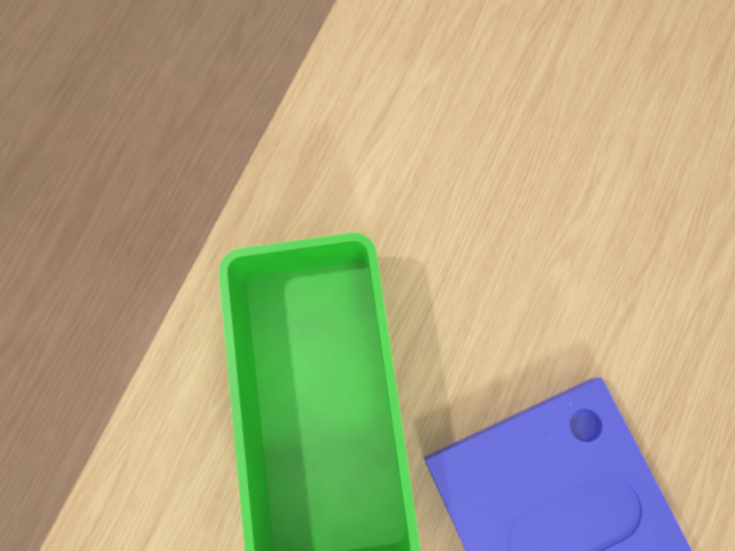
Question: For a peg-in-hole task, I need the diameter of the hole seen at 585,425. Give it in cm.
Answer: 2.8

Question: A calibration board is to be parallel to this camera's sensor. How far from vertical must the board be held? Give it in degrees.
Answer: 79

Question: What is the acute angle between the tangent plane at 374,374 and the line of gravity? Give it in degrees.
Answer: 90

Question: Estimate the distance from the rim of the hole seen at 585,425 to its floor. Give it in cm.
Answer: 1.6

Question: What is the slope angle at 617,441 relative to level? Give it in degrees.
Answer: 0

